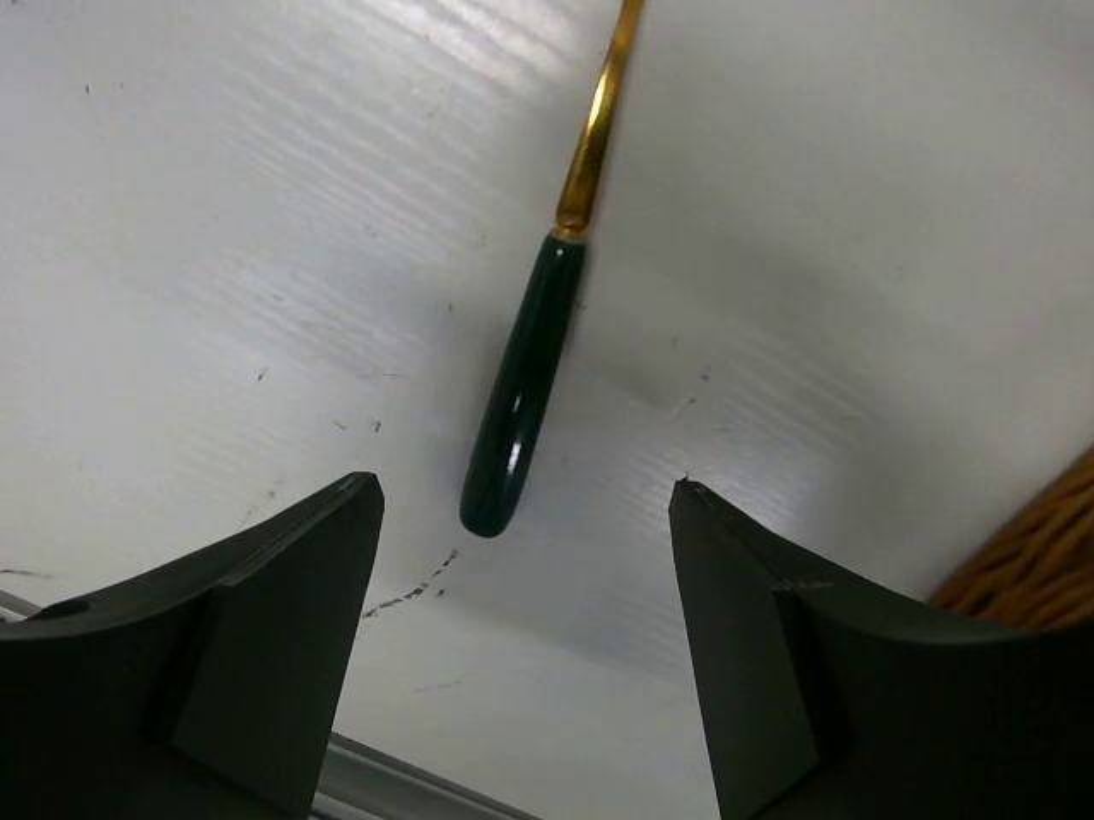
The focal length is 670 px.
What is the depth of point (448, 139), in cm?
14.6
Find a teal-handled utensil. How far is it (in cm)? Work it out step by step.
Location: (532, 366)
Opposite edges: (535, 261), (581, 274)
Size in the image = sqrt((581 - 535)**2 + (274 - 261)**2) = 48 px
Actual size ~ 1.1 cm
Depth = focal length * actual size / size in the image = 670 * 1.1 / 48 = 15.4 cm
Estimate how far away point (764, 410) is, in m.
0.167
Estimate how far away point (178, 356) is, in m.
0.171
